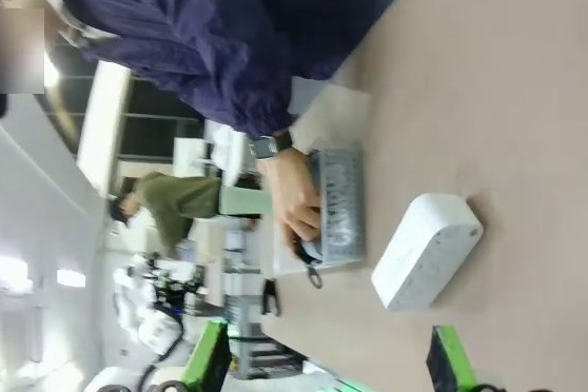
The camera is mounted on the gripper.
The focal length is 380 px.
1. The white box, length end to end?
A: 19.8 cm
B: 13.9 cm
B
